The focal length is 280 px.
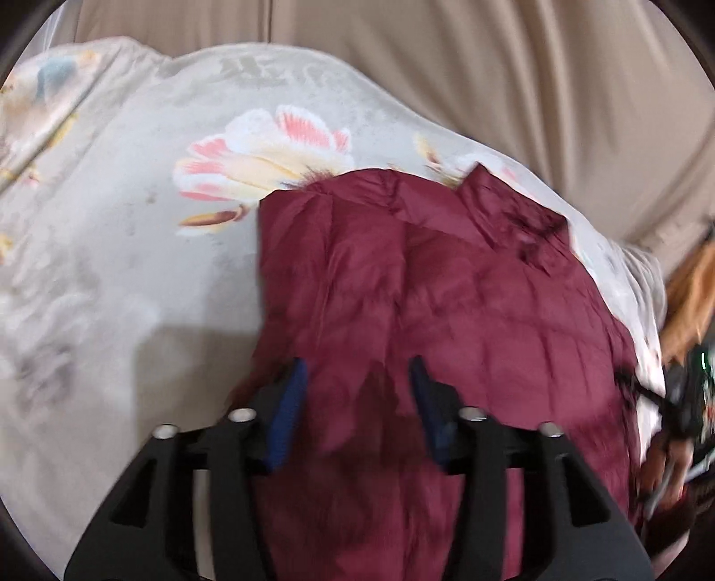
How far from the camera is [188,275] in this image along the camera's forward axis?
163 mm

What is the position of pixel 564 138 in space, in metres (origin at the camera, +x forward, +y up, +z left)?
(0.310, 0.266, -0.354)

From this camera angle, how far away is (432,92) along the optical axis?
33.4 centimetres

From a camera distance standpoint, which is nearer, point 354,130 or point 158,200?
point 158,200

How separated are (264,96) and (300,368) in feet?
1.059

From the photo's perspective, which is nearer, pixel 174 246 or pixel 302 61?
pixel 174 246

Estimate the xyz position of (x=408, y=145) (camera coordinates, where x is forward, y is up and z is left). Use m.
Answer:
(0.351, 0.215, -0.074)

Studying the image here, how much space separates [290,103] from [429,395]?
33.9cm

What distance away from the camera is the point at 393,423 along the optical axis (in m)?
0.122

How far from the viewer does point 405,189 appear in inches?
8.22

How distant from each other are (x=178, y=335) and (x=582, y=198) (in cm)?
66.6

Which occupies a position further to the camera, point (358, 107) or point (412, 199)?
point (358, 107)

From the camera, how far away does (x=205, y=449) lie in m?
0.059

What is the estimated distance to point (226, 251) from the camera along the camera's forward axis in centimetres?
18.5

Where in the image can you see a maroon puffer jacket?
(492, 313)

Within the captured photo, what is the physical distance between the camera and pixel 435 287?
168 millimetres

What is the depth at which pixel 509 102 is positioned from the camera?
0.302 meters

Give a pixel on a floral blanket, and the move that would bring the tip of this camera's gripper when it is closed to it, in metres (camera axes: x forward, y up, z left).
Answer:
[134,268], offset (0.017, 0.053, 0.158)

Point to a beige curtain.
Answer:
(492, 67)

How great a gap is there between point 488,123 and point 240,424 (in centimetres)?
49.4
